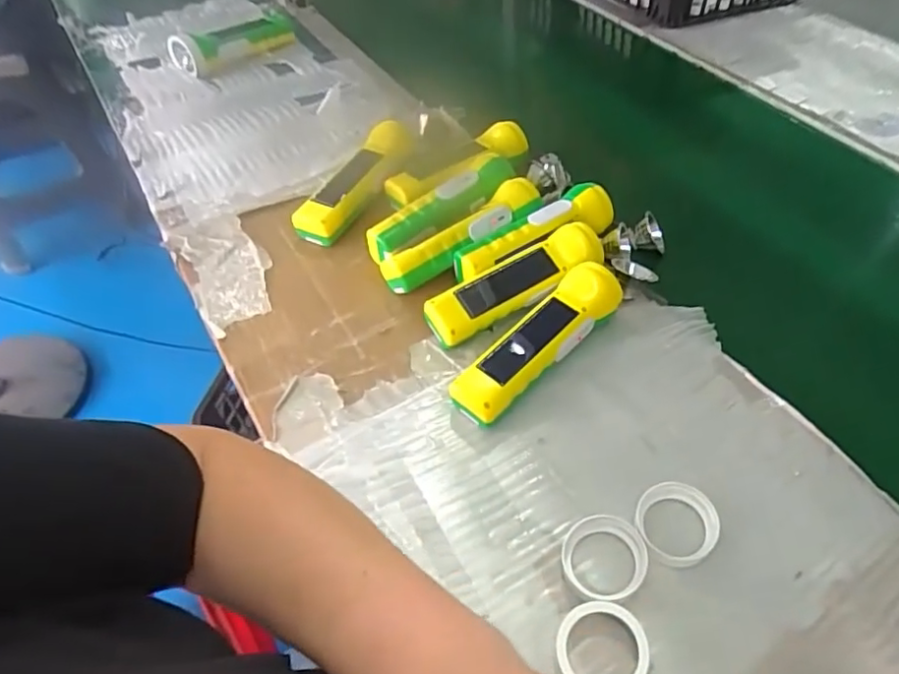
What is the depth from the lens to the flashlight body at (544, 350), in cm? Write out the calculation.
Edge pixels: (463, 411), (612, 272)
True size across the view ≈ 16.1 cm
Size in pixels = √((612 - 463)² + (411 - 272)²) = 204 px
Focal length ≈ 600 px
Distance from the camera = focal length · true size / size in pixels = 600 · 16.1 / 204 = 47.4 cm
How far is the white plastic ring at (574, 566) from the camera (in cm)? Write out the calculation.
Edge pixels: (560, 558), (648, 558)
True size across the view ≈ 5.6 cm
Size in pixels = 648 - 560 = 88 px
Distance from the camera = focal length · true size / size in pixels = 600 · 5.6 / 88 = 38.2 cm
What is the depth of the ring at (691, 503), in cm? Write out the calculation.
Edge pixels: (676, 481), (676, 568)
True size across the view ≈ 5.7 cm
Size in pixels = 568 - 481 = 87 px
Distance from the camera = focal length · true size / size in pixels = 600 · 5.7 / 87 = 39.3 cm
